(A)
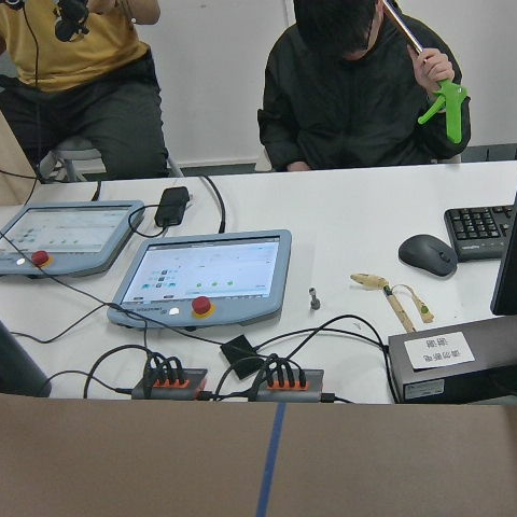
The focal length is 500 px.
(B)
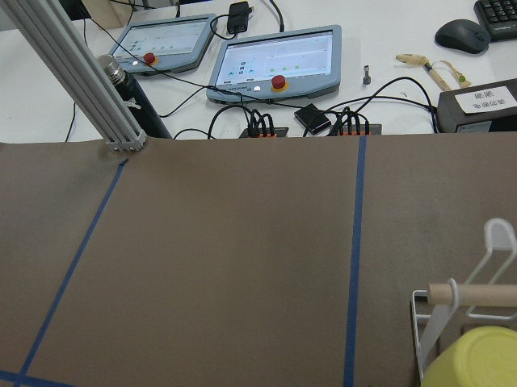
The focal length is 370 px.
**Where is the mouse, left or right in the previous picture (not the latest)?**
Right.

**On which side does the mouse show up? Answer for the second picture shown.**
Right.

